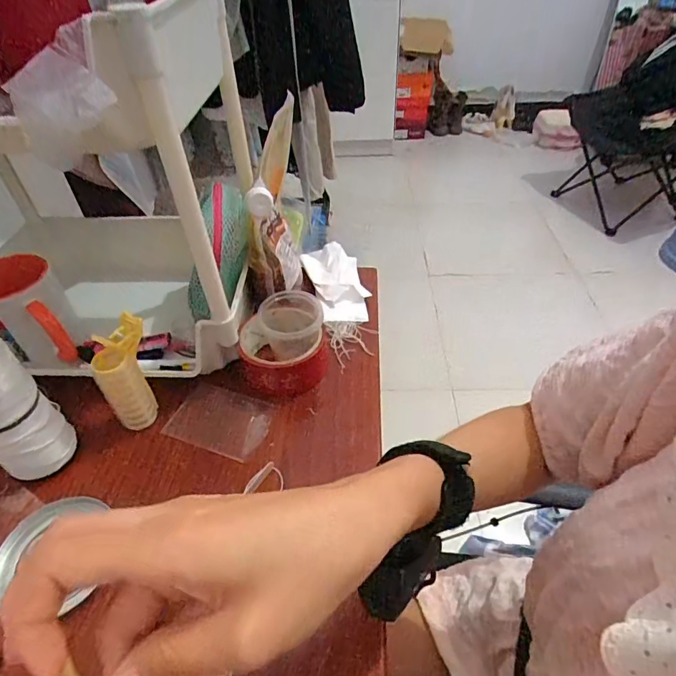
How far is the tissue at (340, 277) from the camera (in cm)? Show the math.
Endpoints: (327, 243), (358, 323)
Real size ≈ 10.9 cm
Apparent size = √((358 − 327)² + (323 − 243)²) = 86 px
Focal length ≈ 450 px
Distance from the camera = focal length × real size / apparent size = 450 × 10.9 / 86 = 57.0 cm
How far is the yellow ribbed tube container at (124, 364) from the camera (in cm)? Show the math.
Endpoints: (122, 312), (144, 429)
Real size ≈ 10.8 cm
Apparent size = √((144 − 122)² + (429 − 312)²) = 119 px
Distance from the camera = focal length × real size / apparent size = 450 × 10.8 / 119 = 40.8 cm
